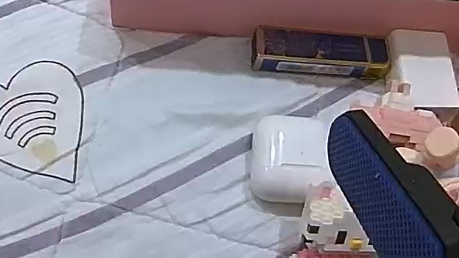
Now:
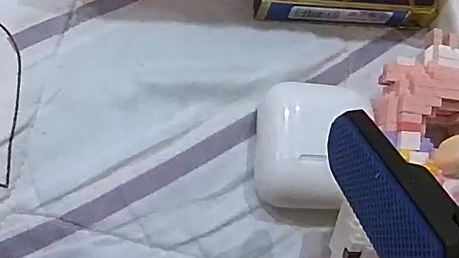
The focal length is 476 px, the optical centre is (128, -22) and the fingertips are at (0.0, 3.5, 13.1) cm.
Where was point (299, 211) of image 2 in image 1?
[279, 203]
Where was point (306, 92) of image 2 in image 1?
[288, 122]
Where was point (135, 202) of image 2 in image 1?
[164, 194]
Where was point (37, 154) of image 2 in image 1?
[95, 160]
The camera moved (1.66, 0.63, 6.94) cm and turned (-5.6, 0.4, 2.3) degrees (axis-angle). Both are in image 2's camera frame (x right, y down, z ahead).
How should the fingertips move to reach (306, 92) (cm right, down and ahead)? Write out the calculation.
Same point in image 1: (288, 122)
Lens distortion: too large to triangulate
Depth by eye ≈ 14.5 cm
Right of the camera ≈ 5.9 cm
Down from the camera ≈ 3.7 cm
Offset = (right, down, depth) - fingertips = (5.9, 3.7, 14.5) - (0.0, 3.5, 13.1) = (5.9, 0.2, 1.4) cm
Between the fingers? no
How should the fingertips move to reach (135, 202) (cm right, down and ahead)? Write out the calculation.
Same point in image 1: (164, 194)
Lens distortion: noticeable, but triangulation still works here
With the camera's turn undone = (164, 194) rotated by (5.6, -0.4, -2.3) degrees = (167, 139)
Parallax in y = 139 - 202 = -63 px
Pixels from centre = 139 - (-22) = 161 px
Depth = (focal length × move down - pixels from centre × move ahead) / parallax = (476 × 0.63 - 161 × 6.94) / (-63) = (299.88 - 1117.34) / (-63) = -817.46 / (-63) = 13.0 cm
Right of the camera ≈ 0.2 cm
Down from the camera ≈ 6.7 cm
Offset = (right, down, depth) - fingertips = (0.2, 6.7, 13.0) - (0.0, 3.5, 13.1) = (0.2, 3.2, -0.1) cm
Between the fingers? no
